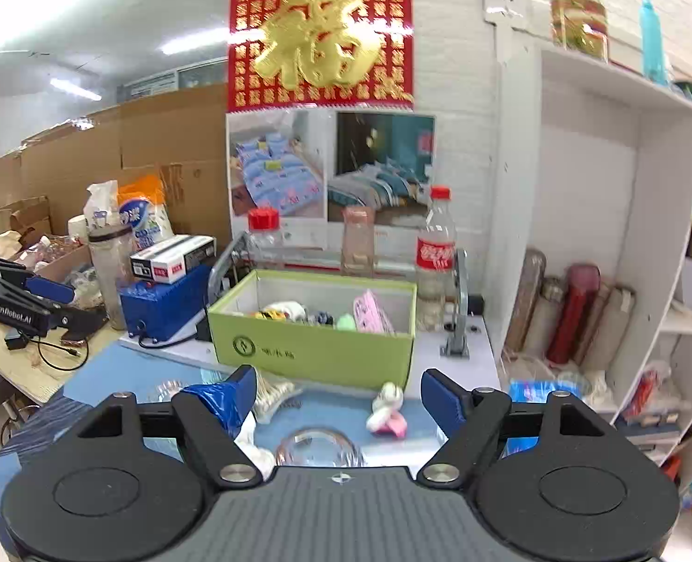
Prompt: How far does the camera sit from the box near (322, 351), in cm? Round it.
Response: 44cm

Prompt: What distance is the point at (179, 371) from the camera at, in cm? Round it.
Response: 49cm

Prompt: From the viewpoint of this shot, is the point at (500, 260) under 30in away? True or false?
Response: True

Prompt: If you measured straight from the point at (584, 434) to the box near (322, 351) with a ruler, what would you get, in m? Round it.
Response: 0.39m

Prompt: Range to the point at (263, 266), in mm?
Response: 595mm

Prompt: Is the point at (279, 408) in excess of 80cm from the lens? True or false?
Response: False

